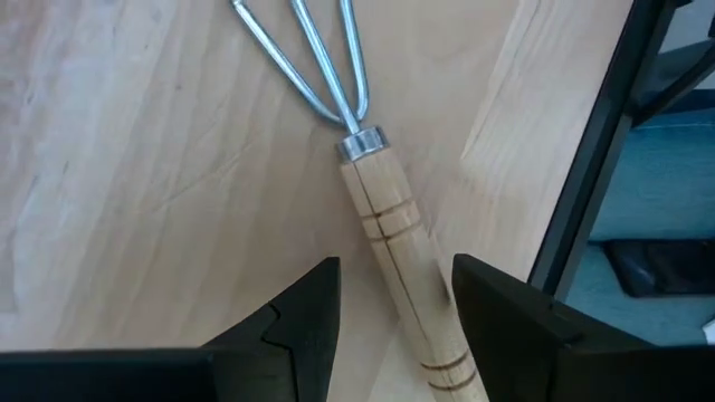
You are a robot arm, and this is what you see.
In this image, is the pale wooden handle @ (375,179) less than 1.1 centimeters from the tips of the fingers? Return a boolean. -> false
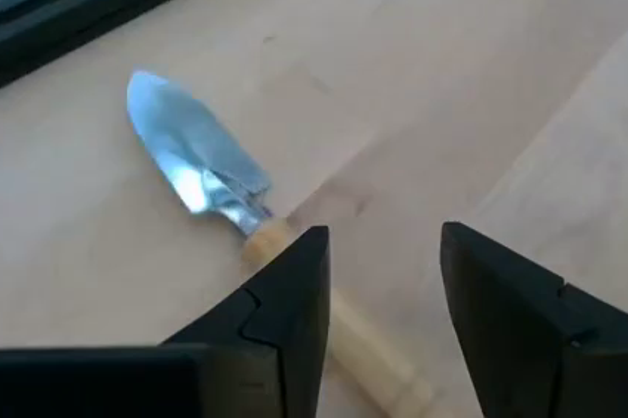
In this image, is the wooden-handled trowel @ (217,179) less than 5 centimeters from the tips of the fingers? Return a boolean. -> false
